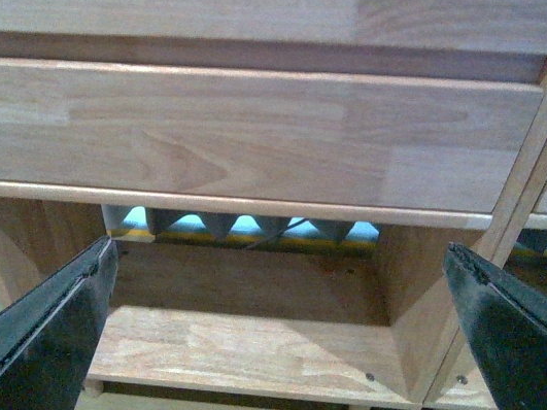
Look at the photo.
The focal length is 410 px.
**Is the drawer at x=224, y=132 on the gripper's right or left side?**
Left.

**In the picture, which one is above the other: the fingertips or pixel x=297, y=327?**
In the picture, the fingertips are above pixel x=297, y=327.

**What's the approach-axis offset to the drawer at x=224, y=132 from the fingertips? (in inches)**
About 10.6 in, forward only.

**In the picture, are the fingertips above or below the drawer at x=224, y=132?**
In the picture, the fingertips are below the drawer at x=224, y=132.

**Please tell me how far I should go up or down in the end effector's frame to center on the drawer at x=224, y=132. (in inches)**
You'd move 3.6 in down.

